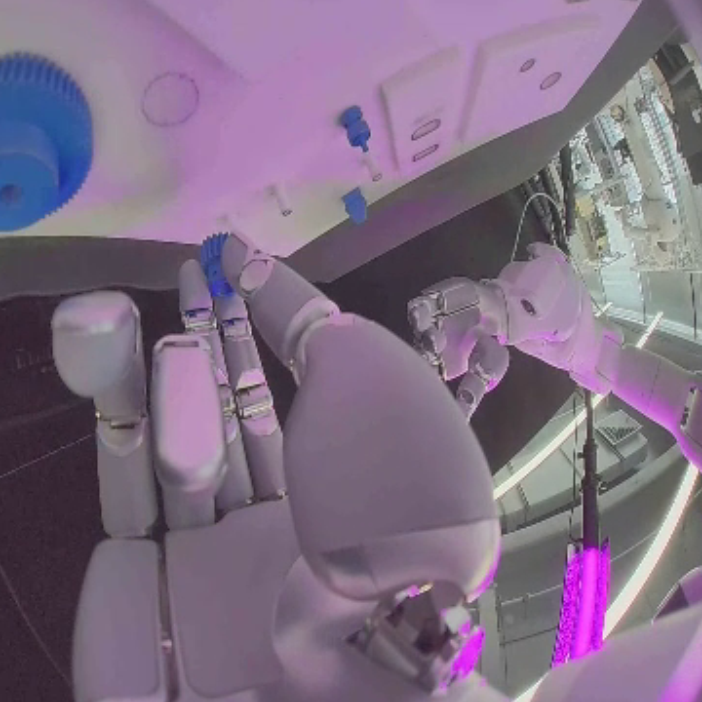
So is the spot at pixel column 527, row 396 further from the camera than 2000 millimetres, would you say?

No.

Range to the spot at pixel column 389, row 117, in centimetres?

14.3 centimetres.

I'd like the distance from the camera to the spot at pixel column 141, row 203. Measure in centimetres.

10.3 centimetres.

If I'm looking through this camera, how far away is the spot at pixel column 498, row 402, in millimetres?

Close to 1200 millimetres.

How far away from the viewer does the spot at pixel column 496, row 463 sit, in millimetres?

Its depth is about 1273 millimetres.

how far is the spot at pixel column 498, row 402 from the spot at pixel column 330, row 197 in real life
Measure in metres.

I get 1.261 metres.

